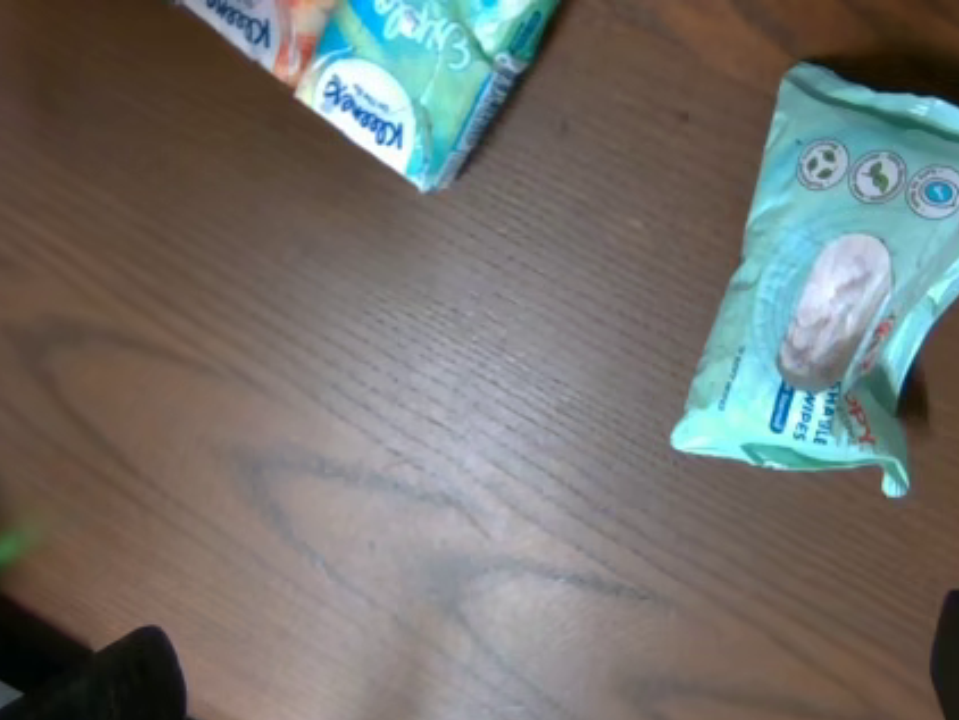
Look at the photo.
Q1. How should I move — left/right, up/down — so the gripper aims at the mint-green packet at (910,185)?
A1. Right 98 mm and up 44 mm.

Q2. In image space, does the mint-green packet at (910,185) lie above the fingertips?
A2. Yes.

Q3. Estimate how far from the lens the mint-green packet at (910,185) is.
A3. 194 mm.

